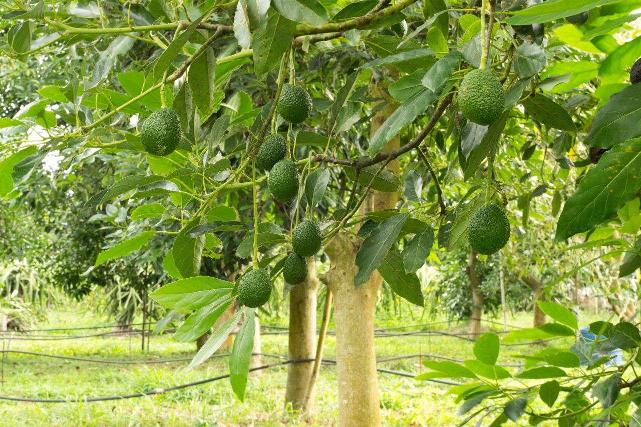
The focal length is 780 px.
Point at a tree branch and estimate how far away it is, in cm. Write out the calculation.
Position in the image: (398, 150)
Endpoints: (315, 160), (453, 96)
Apparent size = √((453 - 315)² + (160 - 96)²) = 152 px
Real size ≈ 30.3 cm
Distance = focal length · real size / apparent size = 780 · 30.3 / 152 = 155.5 cm
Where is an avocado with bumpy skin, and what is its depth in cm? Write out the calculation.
Position in the image: (481, 97)
Endpoints: (476, 69), (486, 125)
Apparent size = √((486 - 476)² + (125 - 69)²) = 57 px
Real size ≈ 8.7 cm
Distance = focal length · real size / apparent size = 780 · 8.7 / 57 = 119.1 cm
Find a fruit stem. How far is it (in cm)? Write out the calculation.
Position in the image: (255, 218)
Endpoints: (254, 157), (256, 268)
Apparent size = √((256 - 254)² + (268 - 157)²) = 111 px
Real size ≈ 21.2 cm
Distance = focal length · real size / apparent size = 780 · 21.2 / 111 = 149.0 cm
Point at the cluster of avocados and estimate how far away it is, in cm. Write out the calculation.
Position in the image: (284, 191)
Endpoints: (267, 301), (293, 86)
Apparent size = √((293 - 267)² + (301 - 86)²) = 217 px
Real size ≈ 42.8 cm
Distance = focal length · real size / apparent size = 780 · 42.8 / 217 = 153.8 cm
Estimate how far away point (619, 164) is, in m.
1.217
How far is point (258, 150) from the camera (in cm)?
160.7
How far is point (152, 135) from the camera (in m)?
1.424
